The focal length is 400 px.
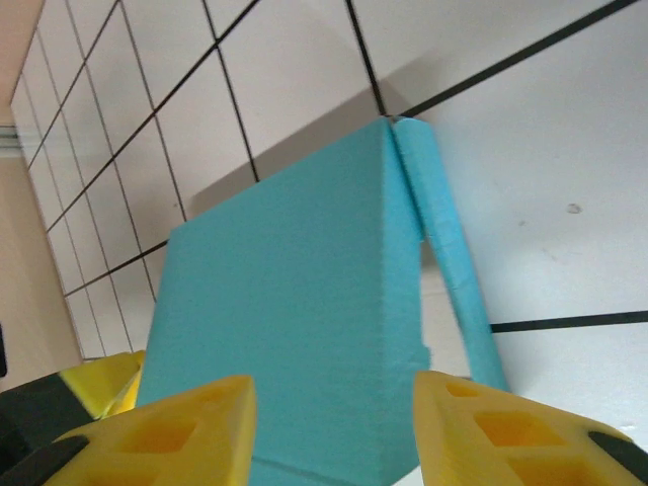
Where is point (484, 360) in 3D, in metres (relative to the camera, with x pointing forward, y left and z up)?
(0.162, -0.066, -0.046)

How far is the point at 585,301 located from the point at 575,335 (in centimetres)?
1.4

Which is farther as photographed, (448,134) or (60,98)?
(60,98)

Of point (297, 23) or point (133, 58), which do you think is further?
point (133, 58)

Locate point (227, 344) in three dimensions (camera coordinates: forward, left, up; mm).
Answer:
(189, 46, -46)

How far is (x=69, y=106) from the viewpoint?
44.2 centimetres

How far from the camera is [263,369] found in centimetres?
16.4

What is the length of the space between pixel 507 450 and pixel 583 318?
11.2 centimetres

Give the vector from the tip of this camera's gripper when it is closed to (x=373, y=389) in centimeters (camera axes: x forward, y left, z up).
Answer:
(3.3, -1.3, -1.0)

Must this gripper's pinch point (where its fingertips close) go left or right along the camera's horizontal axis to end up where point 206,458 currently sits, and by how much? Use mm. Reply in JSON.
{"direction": "left", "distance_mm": 20}

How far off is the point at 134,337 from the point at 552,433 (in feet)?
1.53

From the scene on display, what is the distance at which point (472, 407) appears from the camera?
7.2cm

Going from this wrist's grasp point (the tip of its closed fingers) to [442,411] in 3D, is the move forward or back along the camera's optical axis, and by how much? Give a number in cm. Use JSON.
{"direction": "back", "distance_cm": 2.2}

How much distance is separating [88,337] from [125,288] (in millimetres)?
190

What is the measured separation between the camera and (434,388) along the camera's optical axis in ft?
0.26

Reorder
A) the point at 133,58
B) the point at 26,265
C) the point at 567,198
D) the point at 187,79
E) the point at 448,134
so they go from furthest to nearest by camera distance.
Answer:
the point at 26,265 → the point at 133,58 → the point at 187,79 → the point at 448,134 → the point at 567,198

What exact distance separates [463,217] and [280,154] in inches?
4.53

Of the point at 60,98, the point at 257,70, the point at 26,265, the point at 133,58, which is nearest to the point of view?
the point at 257,70

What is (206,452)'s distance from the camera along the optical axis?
0.201ft

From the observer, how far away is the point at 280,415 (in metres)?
0.15

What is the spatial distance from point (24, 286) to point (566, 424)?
0.79 meters

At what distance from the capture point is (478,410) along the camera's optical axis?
7.0cm

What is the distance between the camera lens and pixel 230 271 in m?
0.20

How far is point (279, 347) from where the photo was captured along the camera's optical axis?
160mm

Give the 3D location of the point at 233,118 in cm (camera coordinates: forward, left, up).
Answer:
(25.8, 5.8, 8.3)

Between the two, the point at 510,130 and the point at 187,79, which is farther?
the point at 187,79

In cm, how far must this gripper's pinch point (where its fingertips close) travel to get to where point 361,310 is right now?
4.7
